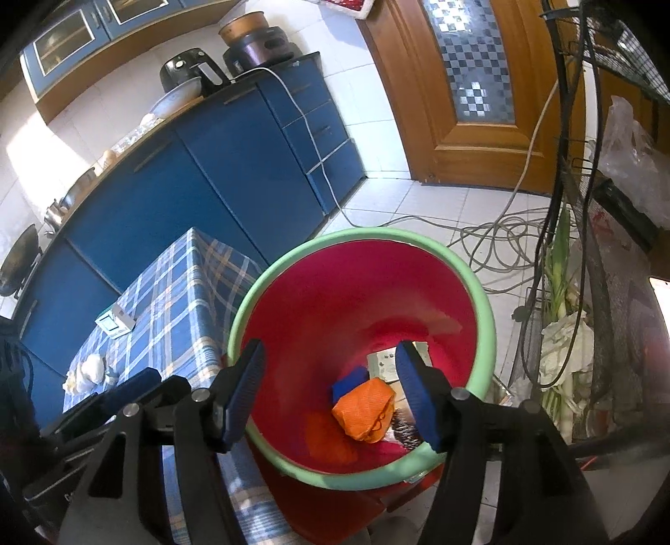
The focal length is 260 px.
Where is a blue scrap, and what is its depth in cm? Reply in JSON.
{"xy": [349, 383], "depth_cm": 39.4}
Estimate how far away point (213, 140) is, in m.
0.71
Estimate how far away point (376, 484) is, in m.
0.12
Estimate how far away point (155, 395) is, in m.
0.11
